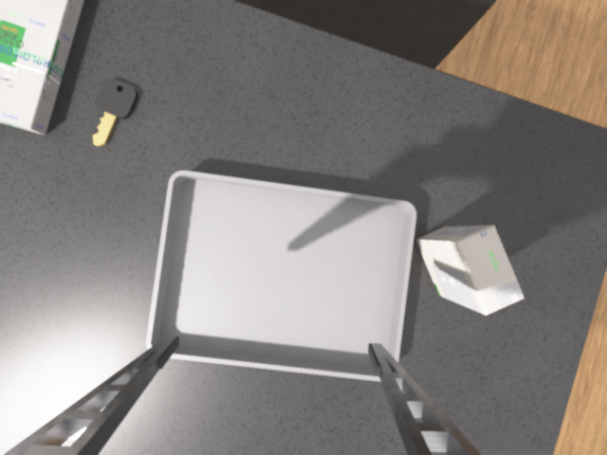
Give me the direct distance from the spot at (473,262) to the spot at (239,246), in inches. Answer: about 5.1in
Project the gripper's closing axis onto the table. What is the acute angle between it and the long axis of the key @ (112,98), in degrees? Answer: about 70°
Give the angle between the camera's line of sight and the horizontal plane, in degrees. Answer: about 87°
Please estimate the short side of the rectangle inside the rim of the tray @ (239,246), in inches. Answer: about 4.0in
